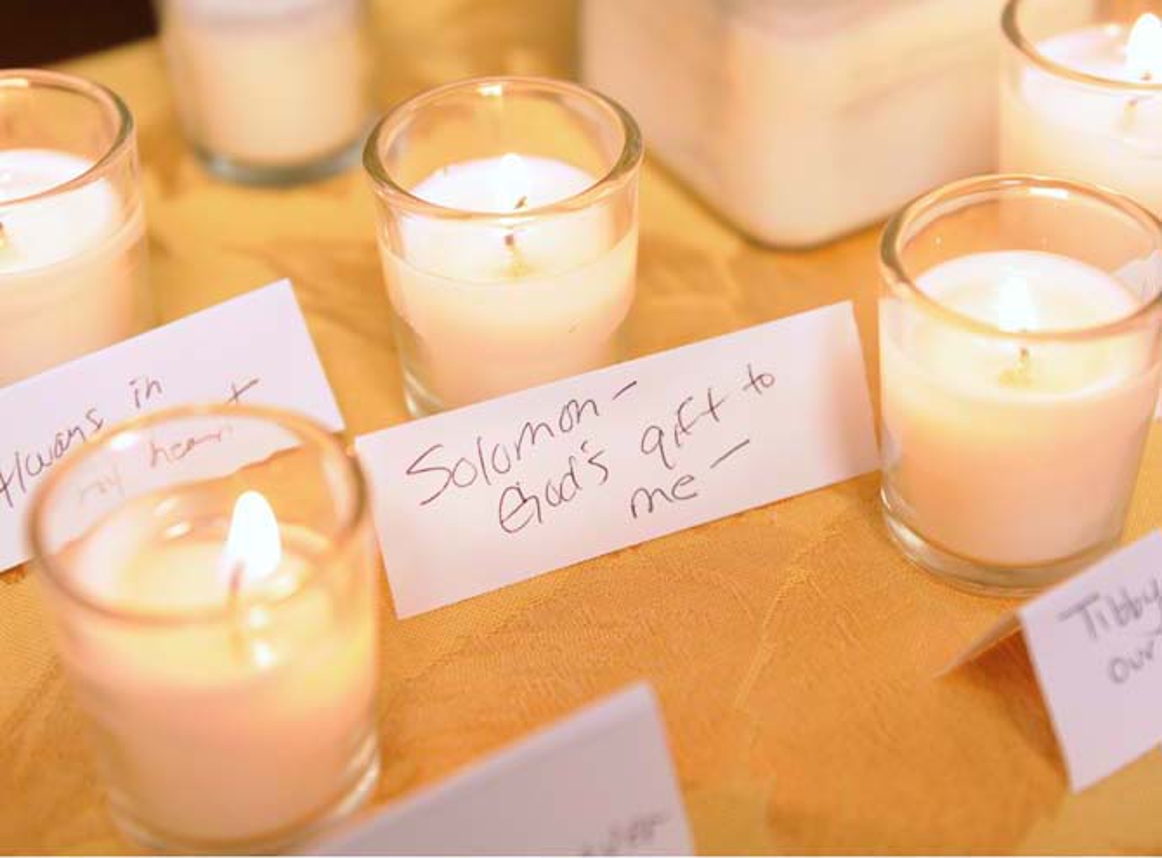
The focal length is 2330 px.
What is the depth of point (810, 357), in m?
0.44
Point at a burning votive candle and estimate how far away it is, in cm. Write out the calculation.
Location: (503, 234)
Opposite edges: (483, 397), (524, 78)
Span in the image = sqrt((524 - 483)^2 + (397 - 78)^2) = 322 px
Physical span: about 6.1 cm
Distance = focal length * physical span / span in the image = 2330 * 6.1 / 322 = 44.1 cm
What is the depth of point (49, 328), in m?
0.45
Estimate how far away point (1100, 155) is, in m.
0.45
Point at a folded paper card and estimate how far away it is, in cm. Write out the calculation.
Location: (616, 455)
Opposite edges: (377, 527), (861, 382)
Span in the image = sqrt((861 - 377)^2 + (527 - 382)^2) = 505 px
Physical span: about 9.4 cm
Distance = focal length * physical span / span in the image = 2330 * 9.4 / 505 = 43.4 cm
